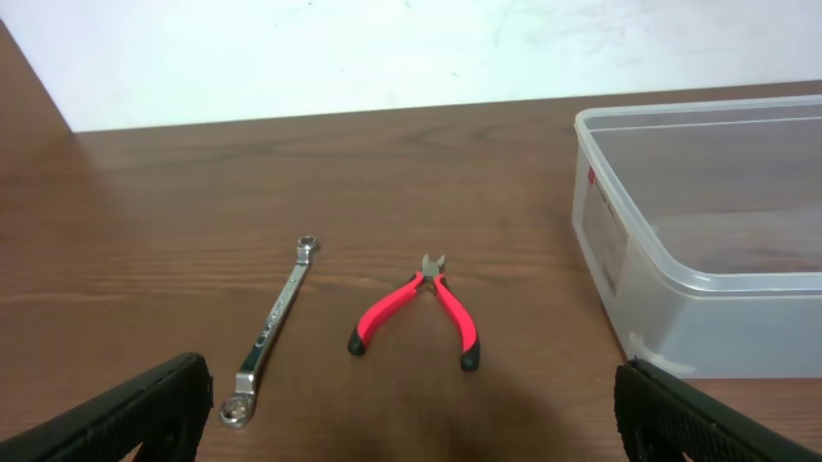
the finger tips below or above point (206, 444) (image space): Above.
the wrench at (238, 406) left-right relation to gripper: Left.
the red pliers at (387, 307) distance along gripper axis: 17.4 cm.
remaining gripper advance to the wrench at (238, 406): 11.2 cm.
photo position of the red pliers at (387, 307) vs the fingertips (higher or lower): Higher.
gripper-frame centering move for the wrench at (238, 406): Left 10.8 cm, then down 13.7 cm.
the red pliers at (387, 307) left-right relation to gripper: Left.
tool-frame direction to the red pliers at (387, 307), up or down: Down.
